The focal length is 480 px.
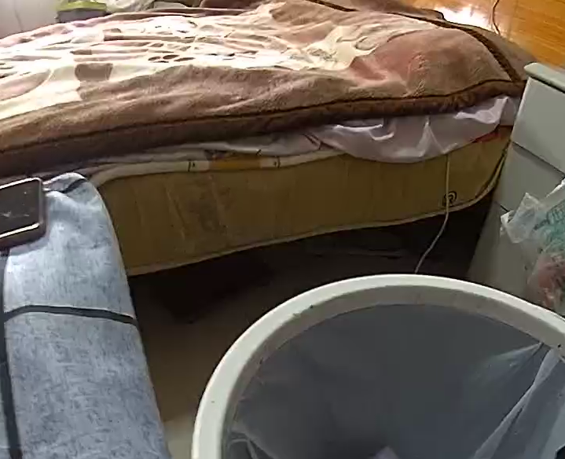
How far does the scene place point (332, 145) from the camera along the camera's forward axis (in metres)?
0.777

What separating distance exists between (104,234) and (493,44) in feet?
3.140

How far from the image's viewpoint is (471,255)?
107.7 centimetres

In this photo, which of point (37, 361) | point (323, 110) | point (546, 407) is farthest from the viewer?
point (323, 110)

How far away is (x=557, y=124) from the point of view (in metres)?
0.743

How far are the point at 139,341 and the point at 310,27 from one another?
127.0 centimetres

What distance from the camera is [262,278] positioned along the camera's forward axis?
3.479ft

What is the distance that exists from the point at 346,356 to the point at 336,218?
0.571 meters

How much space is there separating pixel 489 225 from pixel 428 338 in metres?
0.754

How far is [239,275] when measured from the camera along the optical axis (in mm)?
1060

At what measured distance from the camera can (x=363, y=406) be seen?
28.7cm

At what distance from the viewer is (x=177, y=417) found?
0.748 meters

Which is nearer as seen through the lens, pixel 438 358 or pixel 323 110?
pixel 438 358

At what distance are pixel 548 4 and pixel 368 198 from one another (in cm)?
84.4

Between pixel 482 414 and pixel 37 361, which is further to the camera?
pixel 482 414

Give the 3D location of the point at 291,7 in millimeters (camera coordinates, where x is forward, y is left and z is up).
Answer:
(1602, -2, 797)

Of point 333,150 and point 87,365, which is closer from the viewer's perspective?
point 87,365

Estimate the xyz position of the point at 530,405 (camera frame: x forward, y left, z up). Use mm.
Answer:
(260, -156, -106)

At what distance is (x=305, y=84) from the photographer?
803 millimetres

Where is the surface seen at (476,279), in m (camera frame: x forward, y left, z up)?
(1.007, -0.426, -0.101)

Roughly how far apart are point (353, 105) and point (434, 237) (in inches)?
16.18

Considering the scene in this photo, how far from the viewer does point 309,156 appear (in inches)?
30.14

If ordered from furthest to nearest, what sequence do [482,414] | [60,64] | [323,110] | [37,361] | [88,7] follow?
[88,7] > [60,64] > [323,110] > [482,414] > [37,361]
